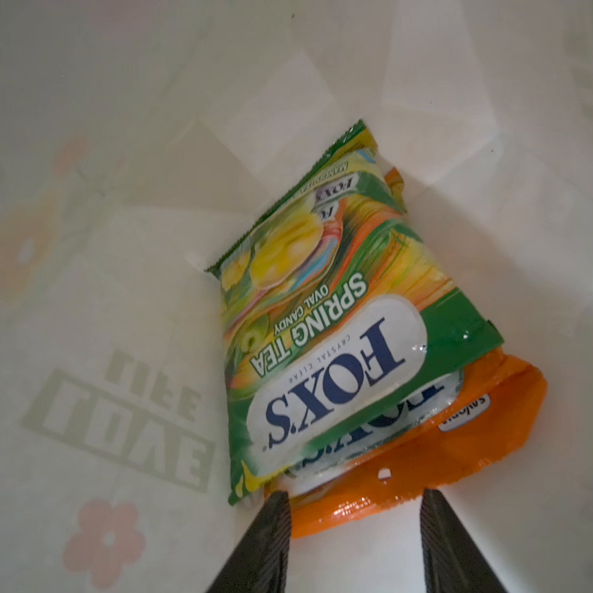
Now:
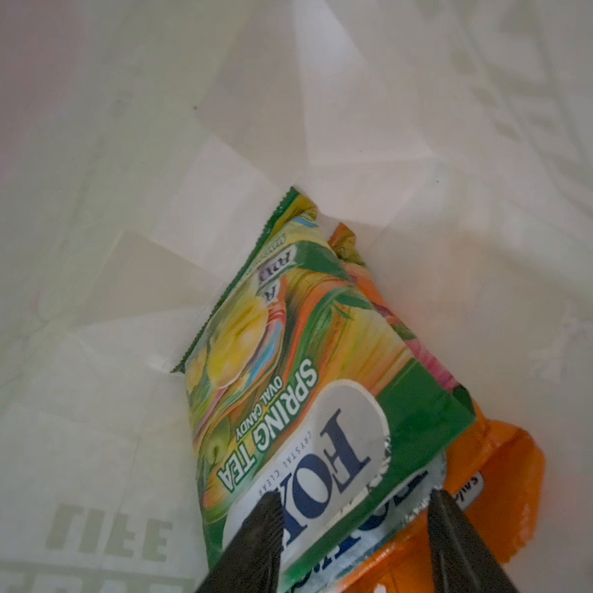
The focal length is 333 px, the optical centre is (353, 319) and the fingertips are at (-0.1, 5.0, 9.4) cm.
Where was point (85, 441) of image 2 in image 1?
[137, 308]
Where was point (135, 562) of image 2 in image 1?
[172, 414]
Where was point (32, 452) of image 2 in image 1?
[96, 302]
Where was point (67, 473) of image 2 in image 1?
[122, 328]
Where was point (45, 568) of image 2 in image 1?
[105, 394]
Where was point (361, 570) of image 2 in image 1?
[369, 455]
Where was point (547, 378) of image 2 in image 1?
[562, 332]
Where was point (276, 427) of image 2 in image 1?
[315, 328]
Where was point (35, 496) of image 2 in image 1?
[95, 336]
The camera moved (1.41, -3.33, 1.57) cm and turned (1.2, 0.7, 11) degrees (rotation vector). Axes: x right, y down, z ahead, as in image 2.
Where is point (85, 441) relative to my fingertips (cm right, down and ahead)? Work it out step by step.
In image 1: (137, 308)
Lens distortion: small, but non-square pixels can throw off triangulation
Depth by eye ≈ 15.5 cm
Right of the camera ≈ -12.4 cm
Down from the camera ≈ 5.2 cm
From the fingertips = (right, down, depth) − fingertips = (-12.4, 5.2, 15.5) − (-0.1, 5.0, 9.4) = (-12.3, 0.2, 6.1) cm
Between the fingers? no
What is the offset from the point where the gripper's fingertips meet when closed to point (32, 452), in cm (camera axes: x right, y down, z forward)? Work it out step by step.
In image 1: (96, 302)
Lens distortion: small, but non-square pixels can throw off triangulation
Depth by eye ≈ 13.8 cm
Right of the camera ≈ -13.3 cm
Down from the camera ≈ 5.1 cm
From the fingertips = (right, down, depth) − fingertips = (-13.3, 5.1, 13.8) − (-0.1, 5.0, 9.4) = (-13.2, 0.1, 4.4) cm
Between the fingers? no
